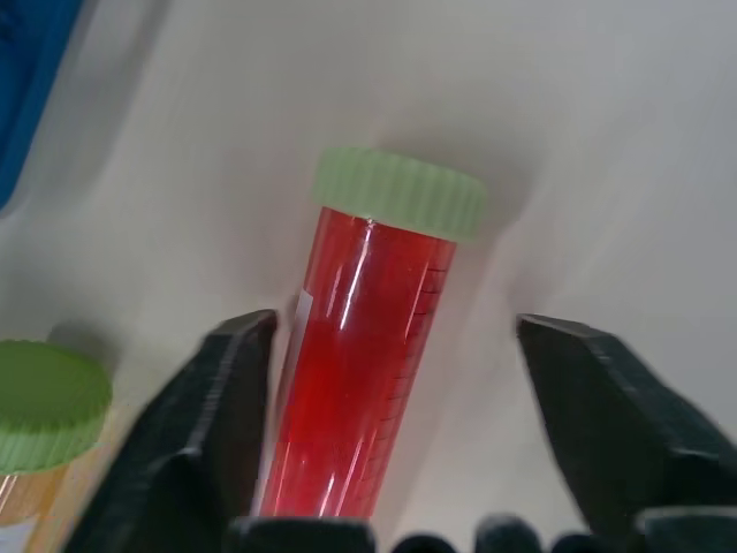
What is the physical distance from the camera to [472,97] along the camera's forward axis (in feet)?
0.336

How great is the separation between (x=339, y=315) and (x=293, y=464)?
3.8cm

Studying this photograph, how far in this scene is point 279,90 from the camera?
10.4 centimetres

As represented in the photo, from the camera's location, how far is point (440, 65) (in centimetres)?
10.1

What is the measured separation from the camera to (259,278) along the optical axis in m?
0.112

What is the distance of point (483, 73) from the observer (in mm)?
102

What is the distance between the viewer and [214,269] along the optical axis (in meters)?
0.113

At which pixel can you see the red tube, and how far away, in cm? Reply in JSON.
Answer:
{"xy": [358, 380], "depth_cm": 9.6}

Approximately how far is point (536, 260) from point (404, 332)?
0.038m

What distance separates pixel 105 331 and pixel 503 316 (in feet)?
0.337

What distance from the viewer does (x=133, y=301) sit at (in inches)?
4.59

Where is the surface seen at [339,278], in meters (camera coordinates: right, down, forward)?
(-0.004, 0.000, 0.089)

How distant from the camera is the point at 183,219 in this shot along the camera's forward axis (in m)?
0.111

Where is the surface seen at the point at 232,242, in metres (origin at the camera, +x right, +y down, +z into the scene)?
(-0.032, -0.008, 0.111)

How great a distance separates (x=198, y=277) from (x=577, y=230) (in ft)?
0.305
